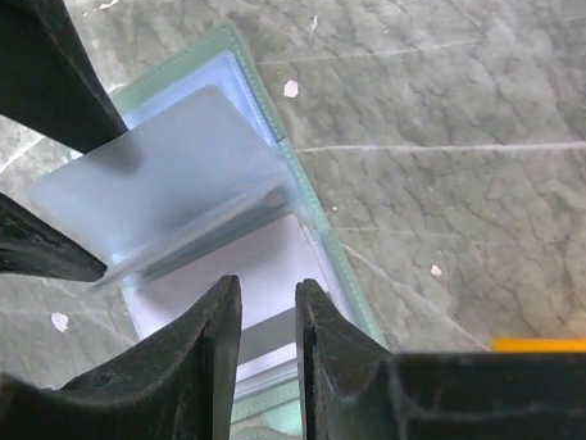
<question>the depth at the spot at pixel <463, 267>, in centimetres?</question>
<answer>~20 cm.</answer>
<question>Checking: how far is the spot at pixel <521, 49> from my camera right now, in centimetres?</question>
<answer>~20 cm.</answer>
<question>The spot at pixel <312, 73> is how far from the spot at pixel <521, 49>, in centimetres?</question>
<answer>~8 cm.</answer>
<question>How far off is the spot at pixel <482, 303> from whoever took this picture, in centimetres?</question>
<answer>~20 cm.</answer>
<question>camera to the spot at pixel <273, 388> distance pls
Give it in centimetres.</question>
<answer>~21 cm.</answer>
